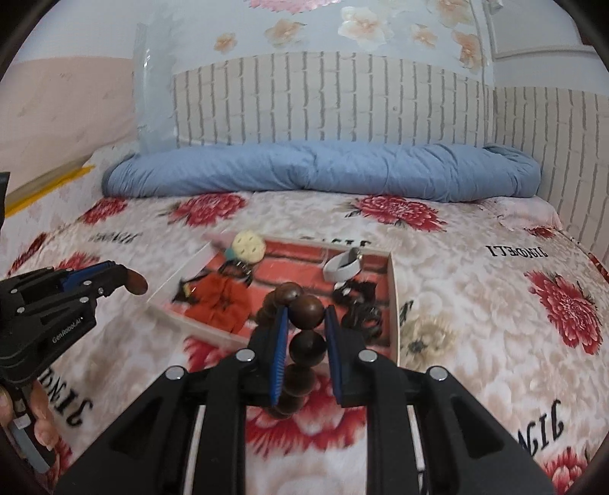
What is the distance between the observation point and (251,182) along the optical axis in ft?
2.520

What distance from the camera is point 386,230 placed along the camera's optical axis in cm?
51.7

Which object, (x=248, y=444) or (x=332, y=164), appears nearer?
(x=248, y=444)

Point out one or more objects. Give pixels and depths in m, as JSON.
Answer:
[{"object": "tray", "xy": [393, 304], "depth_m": 0.298}, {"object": "blanket", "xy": [476, 304], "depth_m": 0.299}]

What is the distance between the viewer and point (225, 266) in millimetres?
393

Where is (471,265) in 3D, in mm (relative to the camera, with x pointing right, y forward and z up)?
(342, 395, -32)

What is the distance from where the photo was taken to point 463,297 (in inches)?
12.52

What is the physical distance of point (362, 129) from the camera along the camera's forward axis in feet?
3.394

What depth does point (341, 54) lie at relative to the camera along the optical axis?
2.741ft

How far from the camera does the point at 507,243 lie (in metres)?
0.476

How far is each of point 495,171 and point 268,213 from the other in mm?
833

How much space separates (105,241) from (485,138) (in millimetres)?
1791

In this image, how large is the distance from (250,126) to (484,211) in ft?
3.689

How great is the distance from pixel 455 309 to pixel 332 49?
46.97 inches

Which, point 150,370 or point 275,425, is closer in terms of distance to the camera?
point 275,425

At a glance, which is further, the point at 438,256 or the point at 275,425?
the point at 438,256

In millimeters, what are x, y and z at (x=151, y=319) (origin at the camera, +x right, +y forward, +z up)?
(-228, 282, -103)

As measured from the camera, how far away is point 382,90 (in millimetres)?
918
